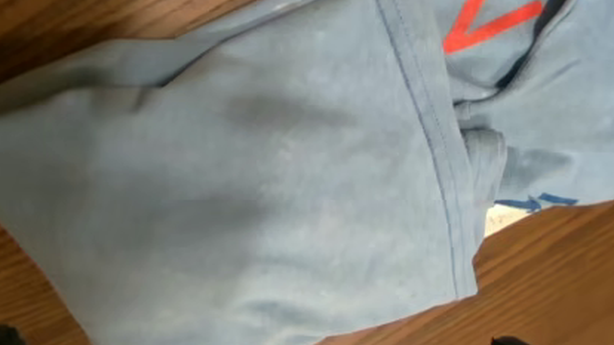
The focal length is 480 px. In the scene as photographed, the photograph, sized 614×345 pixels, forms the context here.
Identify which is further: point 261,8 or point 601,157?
point 601,157

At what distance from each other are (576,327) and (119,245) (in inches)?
13.76

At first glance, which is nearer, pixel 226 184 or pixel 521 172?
pixel 226 184

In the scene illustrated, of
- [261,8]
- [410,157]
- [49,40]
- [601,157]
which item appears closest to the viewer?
[49,40]

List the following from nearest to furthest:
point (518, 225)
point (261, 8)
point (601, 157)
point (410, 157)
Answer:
point (261, 8)
point (410, 157)
point (601, 157)
point (518, 225)

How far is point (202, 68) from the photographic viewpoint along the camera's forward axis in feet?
0.685

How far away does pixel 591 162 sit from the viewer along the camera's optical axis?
0.290m

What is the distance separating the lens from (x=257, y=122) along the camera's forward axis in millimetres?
213

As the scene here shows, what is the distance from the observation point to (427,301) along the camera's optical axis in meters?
0.286

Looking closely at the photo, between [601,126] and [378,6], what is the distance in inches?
5.73

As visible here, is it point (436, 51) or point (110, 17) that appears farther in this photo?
point (436, 51)

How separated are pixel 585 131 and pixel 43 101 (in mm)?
267

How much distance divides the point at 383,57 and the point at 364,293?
0.413ft

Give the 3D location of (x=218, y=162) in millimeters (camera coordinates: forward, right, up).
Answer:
(212, -40, 5)

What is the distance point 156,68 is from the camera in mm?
205

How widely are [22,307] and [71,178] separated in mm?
87

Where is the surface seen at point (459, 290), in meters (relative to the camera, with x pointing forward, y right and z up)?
(0.291, 0.088, -0.070)

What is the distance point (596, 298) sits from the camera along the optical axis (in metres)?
0.377

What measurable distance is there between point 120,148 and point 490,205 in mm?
198

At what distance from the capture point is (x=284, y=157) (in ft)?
0.718

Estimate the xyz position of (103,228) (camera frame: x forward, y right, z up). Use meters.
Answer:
(0.201, -0.089, -0.025)

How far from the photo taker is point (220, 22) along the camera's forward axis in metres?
0.207

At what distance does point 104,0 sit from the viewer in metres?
0.188
